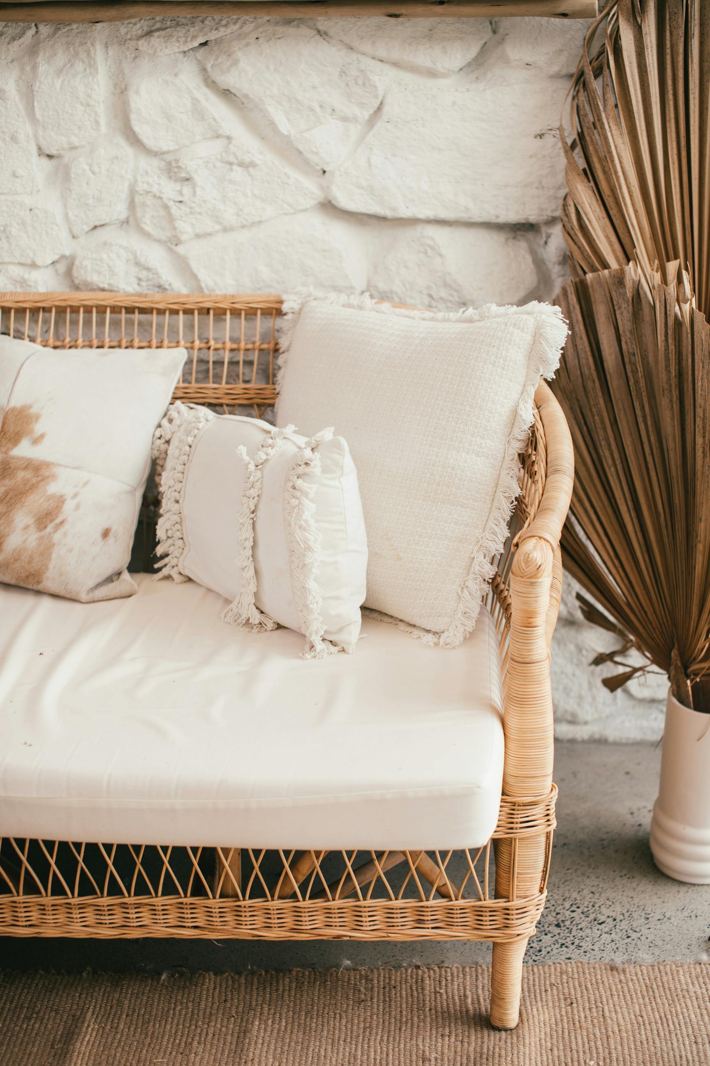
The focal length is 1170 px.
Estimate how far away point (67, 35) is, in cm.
196.5
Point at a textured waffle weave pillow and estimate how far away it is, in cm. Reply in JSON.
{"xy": [423, 436], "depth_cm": 167.8}
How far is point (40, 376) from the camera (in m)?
1.836
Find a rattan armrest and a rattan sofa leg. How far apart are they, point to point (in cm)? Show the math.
Rattan armrest: pixel (535, 616), depth ≈ 141.7 cm
Rattan sofa leg: pixel (507, 983), depth ≈ 155.0 cm
Difference in the image plane ≈ 49.6 cm
Depth difference = 155.0 - 141.7 = 13.3 cm
Straight-line distance = √(difference in the image plane² + depth difference²) = √(49.6² + 13.3²) = 51.4 cm
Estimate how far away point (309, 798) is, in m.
1.392
